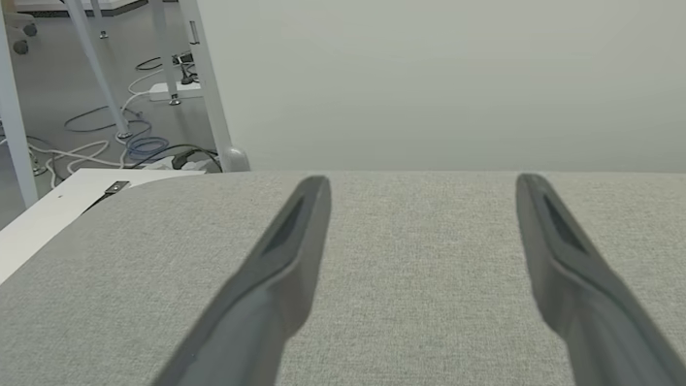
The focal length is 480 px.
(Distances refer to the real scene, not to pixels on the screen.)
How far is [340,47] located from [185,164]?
2.406ft

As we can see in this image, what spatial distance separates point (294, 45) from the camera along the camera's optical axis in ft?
2.255

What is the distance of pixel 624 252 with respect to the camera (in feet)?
1.121

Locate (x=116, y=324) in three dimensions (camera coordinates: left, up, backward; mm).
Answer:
(157, -91, -357)

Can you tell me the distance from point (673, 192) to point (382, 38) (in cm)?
41.0

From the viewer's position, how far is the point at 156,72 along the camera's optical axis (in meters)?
2.021

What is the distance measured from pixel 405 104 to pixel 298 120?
0.177 meters

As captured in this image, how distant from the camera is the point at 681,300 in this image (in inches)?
11.67

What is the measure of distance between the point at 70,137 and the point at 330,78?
3.883 ft

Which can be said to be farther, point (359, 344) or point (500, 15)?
point (500, 15)

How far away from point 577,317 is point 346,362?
245 millimetres

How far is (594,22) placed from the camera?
1.826ft

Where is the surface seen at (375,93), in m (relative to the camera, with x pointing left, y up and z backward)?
(-0.048, 0.151, -0.699)

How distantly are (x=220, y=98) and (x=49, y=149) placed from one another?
0.981 metres

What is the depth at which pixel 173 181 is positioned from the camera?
1.802 ft

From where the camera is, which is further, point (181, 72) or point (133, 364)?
point (181, 72)

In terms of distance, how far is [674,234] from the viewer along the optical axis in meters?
0.353

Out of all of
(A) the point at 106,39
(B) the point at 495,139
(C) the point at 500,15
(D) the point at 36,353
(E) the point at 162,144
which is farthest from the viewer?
(A) the point at 106,39

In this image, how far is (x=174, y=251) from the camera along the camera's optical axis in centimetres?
41.9

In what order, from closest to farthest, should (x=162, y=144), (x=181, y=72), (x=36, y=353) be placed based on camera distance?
(x=36, y=353)
(x=162, y=144)
(x=181, y=72)

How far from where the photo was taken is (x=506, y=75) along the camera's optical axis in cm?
62.9

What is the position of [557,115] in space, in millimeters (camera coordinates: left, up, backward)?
(-309, 112, -644)

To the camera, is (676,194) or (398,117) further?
(398,117)
